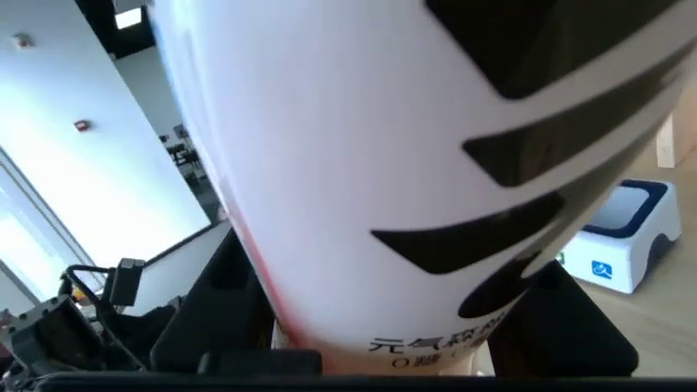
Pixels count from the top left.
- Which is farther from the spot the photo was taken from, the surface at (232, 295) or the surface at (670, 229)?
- The surface at (670, 229).
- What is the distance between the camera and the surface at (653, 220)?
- Approximately 326 millimetres.
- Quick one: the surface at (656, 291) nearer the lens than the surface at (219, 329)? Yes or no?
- No.
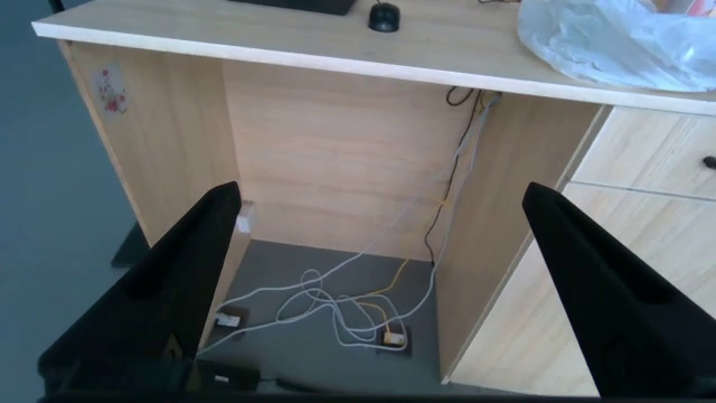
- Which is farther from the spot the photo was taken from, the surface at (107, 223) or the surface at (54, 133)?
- The surface at (54, 133).
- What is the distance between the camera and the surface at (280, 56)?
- Approximately 464 millimetres.
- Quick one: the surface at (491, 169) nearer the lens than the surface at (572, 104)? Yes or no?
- No.
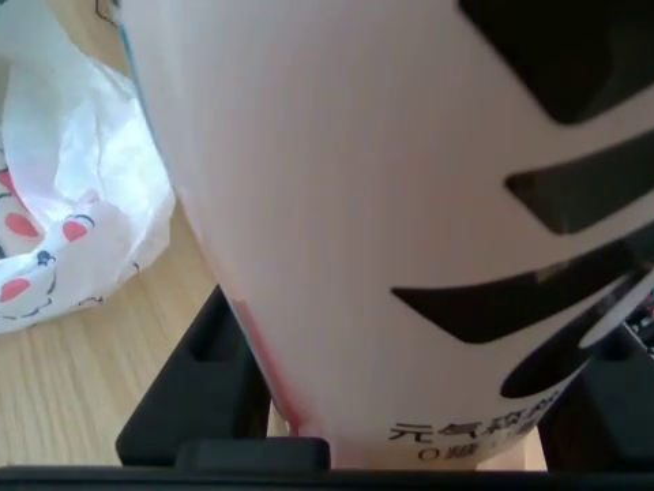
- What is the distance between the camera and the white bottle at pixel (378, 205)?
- Approximately 45 millimetres.
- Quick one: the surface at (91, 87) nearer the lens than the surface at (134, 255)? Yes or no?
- No.
